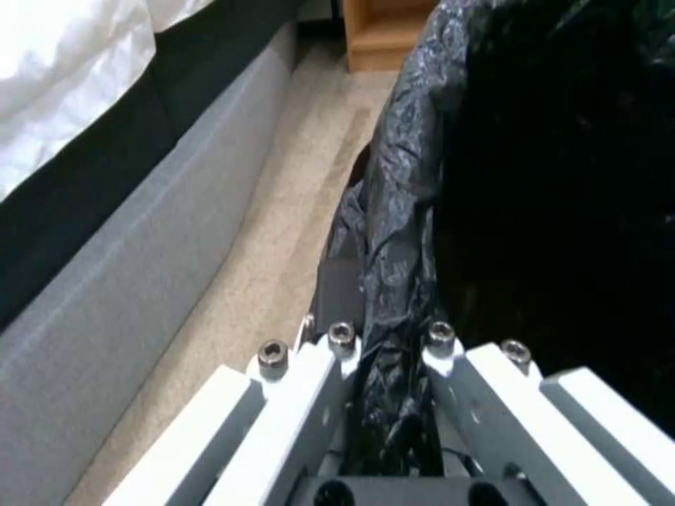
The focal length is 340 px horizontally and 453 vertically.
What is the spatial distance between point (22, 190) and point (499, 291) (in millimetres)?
459

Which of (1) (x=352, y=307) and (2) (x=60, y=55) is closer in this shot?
(1) (x=352, y=307)

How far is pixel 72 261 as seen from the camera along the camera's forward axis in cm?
41.6

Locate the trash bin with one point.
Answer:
(493, 175)

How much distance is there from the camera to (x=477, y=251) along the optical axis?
0.225m

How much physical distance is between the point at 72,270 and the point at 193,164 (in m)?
0.213

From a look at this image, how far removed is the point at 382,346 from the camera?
0.096m

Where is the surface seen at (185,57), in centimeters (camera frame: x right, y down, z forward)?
(-25.2, -24.1, 56.4)

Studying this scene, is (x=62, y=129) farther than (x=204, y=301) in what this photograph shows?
No

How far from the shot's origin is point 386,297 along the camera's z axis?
101 millimetres

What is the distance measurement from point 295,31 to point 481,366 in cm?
138.4

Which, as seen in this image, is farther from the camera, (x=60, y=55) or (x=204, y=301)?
(x=204, y=301)

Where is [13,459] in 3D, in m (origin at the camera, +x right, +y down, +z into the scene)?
(-0.343, 0.166, 0.359)

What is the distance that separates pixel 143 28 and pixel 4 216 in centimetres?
21.5

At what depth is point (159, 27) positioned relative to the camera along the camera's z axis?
1.534 feet

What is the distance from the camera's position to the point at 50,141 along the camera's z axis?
1.126 ft

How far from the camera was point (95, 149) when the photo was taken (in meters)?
0.427

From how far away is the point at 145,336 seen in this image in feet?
1.642
